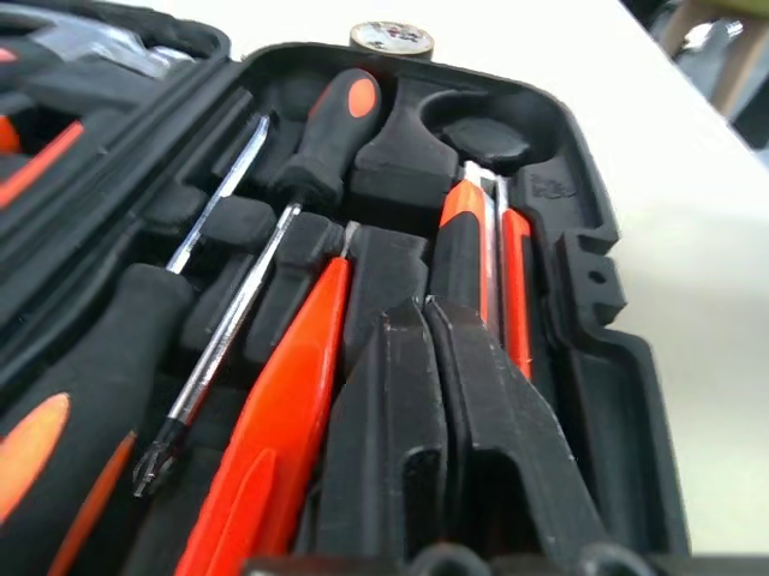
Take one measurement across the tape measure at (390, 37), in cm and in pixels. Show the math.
True size ≈ 4.1 cm
Edges: (350, 32), (433, 43)
Size in pixels = √((433 - 350)² + (43 - 32)²) = 84 px
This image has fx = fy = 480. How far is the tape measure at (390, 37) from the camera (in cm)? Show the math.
Depth = focal length × true size / size in pixels = 480 × 4.1 / 84 = 23.4 cm
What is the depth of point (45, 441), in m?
0.09
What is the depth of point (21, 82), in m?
0.17
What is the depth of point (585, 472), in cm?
9.7
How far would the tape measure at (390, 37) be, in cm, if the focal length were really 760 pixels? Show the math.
Depth = focal length × true size / size in pixels = 760 × 4.1 / 84 = 37.1 cm
